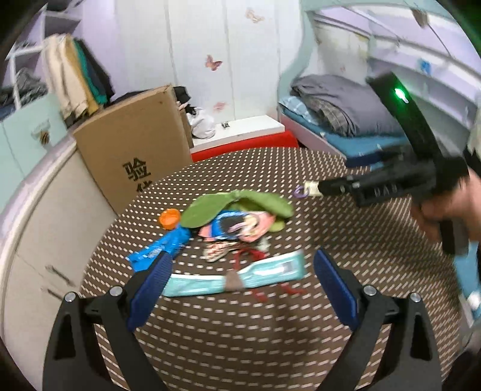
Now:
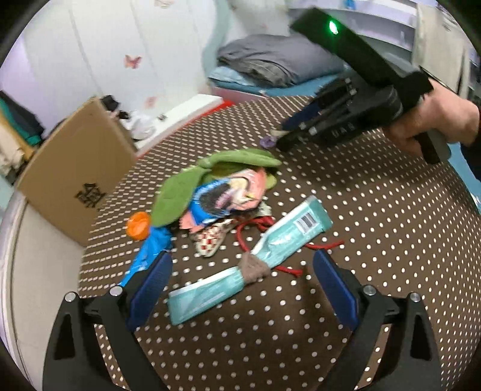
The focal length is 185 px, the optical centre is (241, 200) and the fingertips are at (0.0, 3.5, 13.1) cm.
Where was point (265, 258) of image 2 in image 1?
[245, 279]
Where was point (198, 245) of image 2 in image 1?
[206, 251]
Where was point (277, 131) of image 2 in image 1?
[313, 183]
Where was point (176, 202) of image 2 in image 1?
[202, 214]
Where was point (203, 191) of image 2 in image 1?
[225, 215]
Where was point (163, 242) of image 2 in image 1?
[183, 239]
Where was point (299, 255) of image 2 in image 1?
[271, 288]
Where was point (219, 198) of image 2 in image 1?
[233, 225]
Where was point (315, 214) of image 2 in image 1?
[296, 264]
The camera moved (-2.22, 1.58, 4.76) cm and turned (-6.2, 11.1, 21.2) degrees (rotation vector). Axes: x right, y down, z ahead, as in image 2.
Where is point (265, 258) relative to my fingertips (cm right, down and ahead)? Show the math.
Match in image 1: (245, 279)
Lens distortion: small
Corrected for the turn = (245, 279) rotated by (6.2, -11.1, -21.2) degrees = (234, 257)
Shift in x = 234 - 265 = -31 px
Pixels from centre = 234 - 241 = -7 px
Depth = (focal length * move right - pixels from centre * move ahead) / shift = (185 * (-2.22) - (-7) * 4.76) / (-31) = (-410.7 - (-33.32)) / (-31) = -377.38 / (-31) = 12.2 cm
Right of the camera: about 1.6 cm
Down from the camera: about 4.0 cm
From the fingertips = (right, down, depth) - fingertips = (1.6, 4.0, 12.2) - (0.0, 3.5, 13.1) = (1.6, 0.5, -0.9) cm
Would closing now pinch that exact spot? yes
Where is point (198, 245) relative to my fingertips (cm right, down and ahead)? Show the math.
Match in image 1: (206, 251)
Lens distortion: small
Corrected for the turn = (206, 251) rotated by (6.2, -11.1, -21.2) degrees = (187, 248)
Shift in x = 187 - 198 = -11 px
Pixels from centre = 187 - 241 = -54 px
Depth = (focal length * move right - pixels from centre * move ahead) / shift = (185 * (-2.22) - (-54) * 4.76) / (-11) = (-410.7 - (-257.04)) / (-11) = -153.66 / (-11) = 14.0 cm
Right of the camera: about -3.4 cm
Down from the camera: about 3.5 cm
From the fingertips = (right, down, depth) - fingertips = (-3.4, 3.5, 14.0) - (0.0, 3.5, 13.1) = (-3.4, 0.0, 0.9) cm
Would closing now pinch that exact spot? maybe
